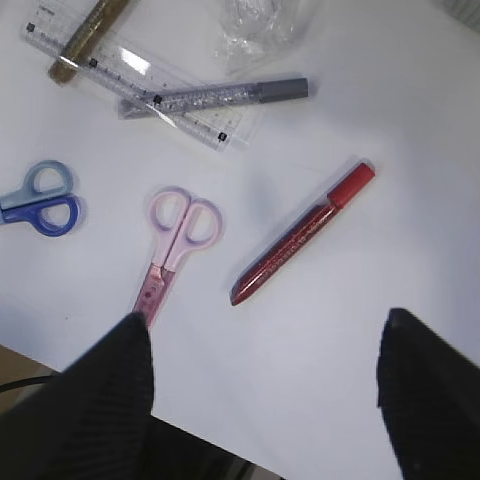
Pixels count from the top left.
Tell me whether the jaws would still fall short of the red glue at pixel x=299, y=234 once pushed 31 centimeters along their axis.
Answer: no
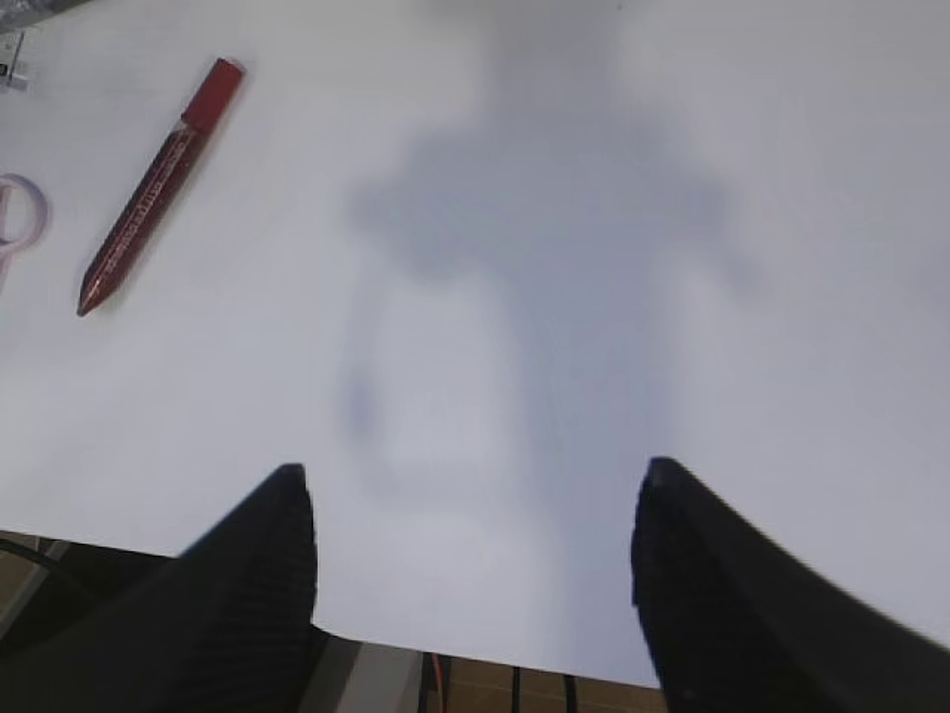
Tell me whether the jaws would still fall short of the red glue pen once pushed 40 centimeters along their axis.
Answer: no
